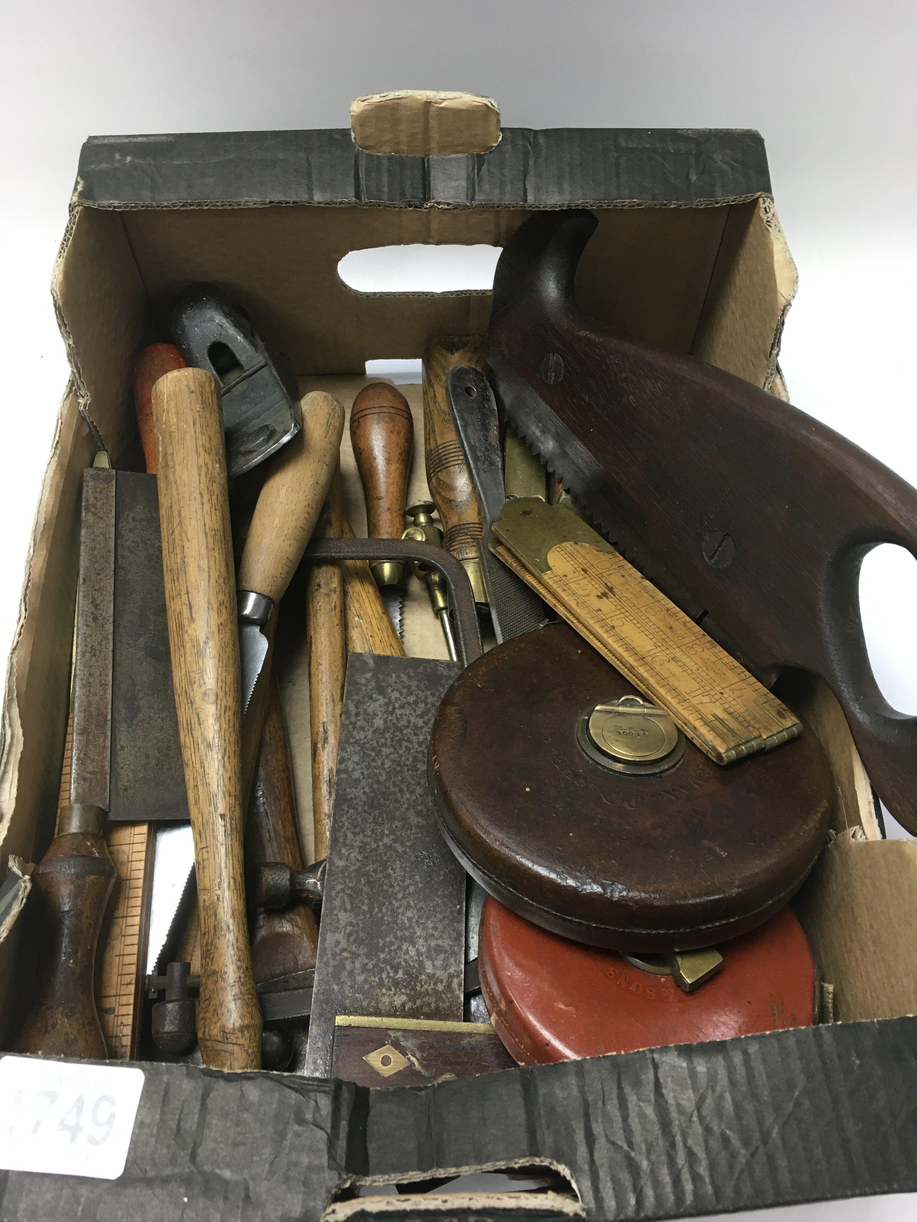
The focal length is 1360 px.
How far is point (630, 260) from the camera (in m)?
0.649
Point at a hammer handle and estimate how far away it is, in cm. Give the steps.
Position in the image: (207, 697)
Edge pixels: (182, 369), (231, 1068)
Size in pixels = sqrt((231 - 182)^2 + (1068 - 369)^2) = 701 px
Physical size: about 28.0 cm
Distance from the camera = focal length * physical size / size in pixels = 1360 * 28.0 / 701 = 54.3 cm
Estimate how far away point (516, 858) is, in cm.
47.1
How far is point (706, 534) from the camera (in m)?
0.539
